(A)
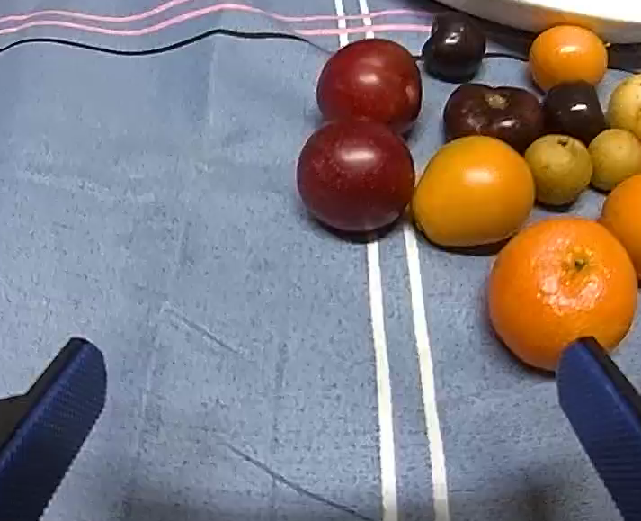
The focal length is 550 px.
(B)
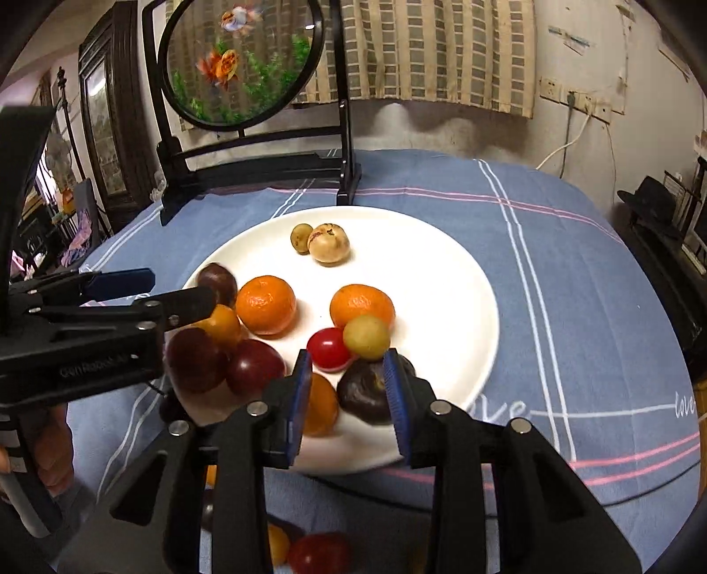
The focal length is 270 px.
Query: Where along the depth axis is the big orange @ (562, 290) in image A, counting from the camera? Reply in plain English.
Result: It's about 13.7 centimeters away.
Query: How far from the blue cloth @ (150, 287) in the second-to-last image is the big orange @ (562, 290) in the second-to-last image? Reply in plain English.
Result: 12.6 centimeters or so.
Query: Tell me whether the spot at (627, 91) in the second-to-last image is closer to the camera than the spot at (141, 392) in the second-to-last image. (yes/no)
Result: no
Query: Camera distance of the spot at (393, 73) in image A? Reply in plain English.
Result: 19.6 centimeters or so.
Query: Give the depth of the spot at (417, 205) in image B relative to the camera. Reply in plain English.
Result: Roughly 32.6 centimeters from the viewpoint.
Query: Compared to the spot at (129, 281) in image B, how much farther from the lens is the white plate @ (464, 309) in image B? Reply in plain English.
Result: Depth difference is 4.8 centimeters.
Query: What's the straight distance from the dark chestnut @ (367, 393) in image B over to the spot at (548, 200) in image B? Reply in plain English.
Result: ~38.9 centimeters
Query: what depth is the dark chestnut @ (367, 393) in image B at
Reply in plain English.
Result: Roughly 14.1 centimeters from the viewpoint.
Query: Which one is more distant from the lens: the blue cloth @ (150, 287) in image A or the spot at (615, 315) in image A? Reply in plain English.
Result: The blue cloth @ (150, 287) in image A, I'd say.
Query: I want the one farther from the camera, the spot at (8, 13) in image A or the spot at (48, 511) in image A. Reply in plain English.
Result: The spot at (8, 13) in image A, I'd say.
